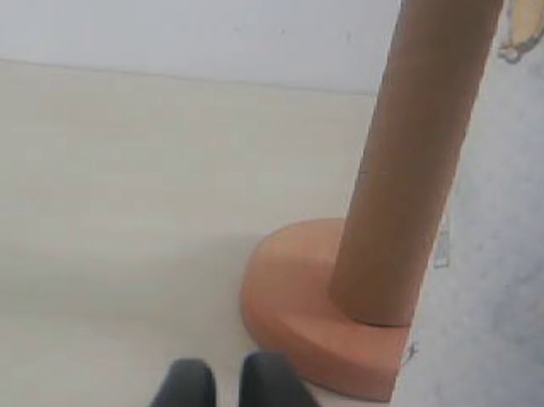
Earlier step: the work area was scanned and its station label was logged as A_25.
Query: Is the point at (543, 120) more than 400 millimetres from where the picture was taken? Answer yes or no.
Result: no
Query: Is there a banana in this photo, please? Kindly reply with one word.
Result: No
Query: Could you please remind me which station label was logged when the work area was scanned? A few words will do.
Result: Station label A_25
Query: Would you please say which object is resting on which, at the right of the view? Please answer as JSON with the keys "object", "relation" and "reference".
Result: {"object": "brown cylinder", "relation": "on", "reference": "flat rounded base"}
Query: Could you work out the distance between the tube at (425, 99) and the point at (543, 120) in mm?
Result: Looks like 186 millimetres.
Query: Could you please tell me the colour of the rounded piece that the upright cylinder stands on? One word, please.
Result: Orange
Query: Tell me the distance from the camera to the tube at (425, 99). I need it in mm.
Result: The tube at (425, 99) sits about 358 millimetres away.
